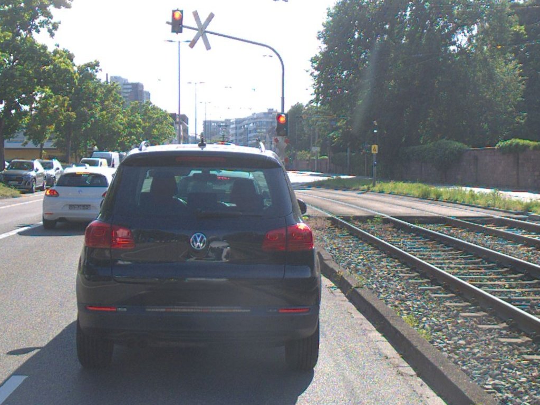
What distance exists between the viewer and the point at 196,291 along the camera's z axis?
5.76m

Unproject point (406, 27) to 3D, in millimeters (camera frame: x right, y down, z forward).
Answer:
(11179, -13599, 69242)

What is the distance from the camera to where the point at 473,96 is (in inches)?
2603

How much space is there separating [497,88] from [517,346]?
67.6 meters

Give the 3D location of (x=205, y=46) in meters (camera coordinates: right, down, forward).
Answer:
(-2.18, -5.09, 28.82)

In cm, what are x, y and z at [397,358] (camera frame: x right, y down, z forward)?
(105, 122, 710)

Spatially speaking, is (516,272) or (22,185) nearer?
(516,272)

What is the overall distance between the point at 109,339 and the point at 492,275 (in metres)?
7.62

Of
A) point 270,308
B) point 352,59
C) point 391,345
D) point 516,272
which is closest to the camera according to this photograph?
point 270,308

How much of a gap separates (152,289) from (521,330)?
426 cm

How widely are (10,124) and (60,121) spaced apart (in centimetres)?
1002

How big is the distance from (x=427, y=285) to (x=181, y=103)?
53905 millimetres

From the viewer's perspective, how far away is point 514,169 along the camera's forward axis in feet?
138

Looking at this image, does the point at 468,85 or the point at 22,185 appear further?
the point at 468,85

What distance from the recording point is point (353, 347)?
742 cm

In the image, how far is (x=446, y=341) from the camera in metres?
7.43

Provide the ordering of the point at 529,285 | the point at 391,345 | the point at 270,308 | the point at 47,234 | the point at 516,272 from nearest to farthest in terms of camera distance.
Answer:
the point at 270,308
the point at 391,345
the point at 529,285
the point at 516,272
the point at 47,234

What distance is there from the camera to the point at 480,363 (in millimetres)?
6806

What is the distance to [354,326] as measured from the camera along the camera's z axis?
837cm

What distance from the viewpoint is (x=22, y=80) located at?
4544 centimetres

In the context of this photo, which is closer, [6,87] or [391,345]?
[391,345]

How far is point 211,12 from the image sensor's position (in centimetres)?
2834

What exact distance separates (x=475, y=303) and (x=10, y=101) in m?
42.1
